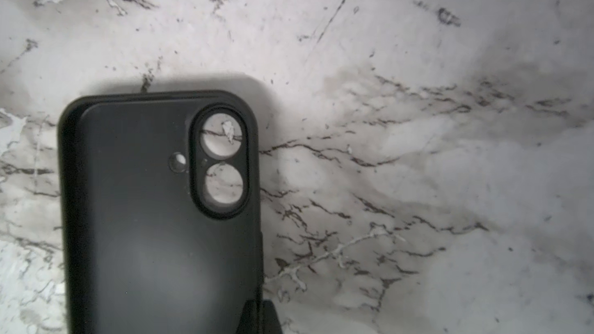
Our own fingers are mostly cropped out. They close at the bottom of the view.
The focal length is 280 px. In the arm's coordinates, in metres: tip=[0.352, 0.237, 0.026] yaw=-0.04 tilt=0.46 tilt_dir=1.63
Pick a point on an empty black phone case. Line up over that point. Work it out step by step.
Empty black phone case: at (155, 264)
Going straight down, the gripper lands at: (259, 299)
Gap right in the picture ≈ -0.041 m
Gap up in the picture ≈ 0.011 m
Picture right, in the arm's axes = (cos(yaw), sin(yaw)) = (cos(-0.04), sin(-0.04)) = (0.999, -0.040)
Picture up, in the arm's axes = (-sin(yaw), cos(yaw)) = (0.040, 0.999)
Move = gap right × picture right + gap up × picture up = -0.041 × (0.999, -0.040) + 0.011 × (0.040, 0.999) = (-0.041, 0.013) m
Target = tip + move = (0.352, 0.237) + (-0.041, 0.013) = (0.311, 0.250) m
Distance to move = √((-0.041)² + 0.013²) = 0.043 m
Already lined up (within 0.02 m)? 0.043 ≥ 0.02, so no
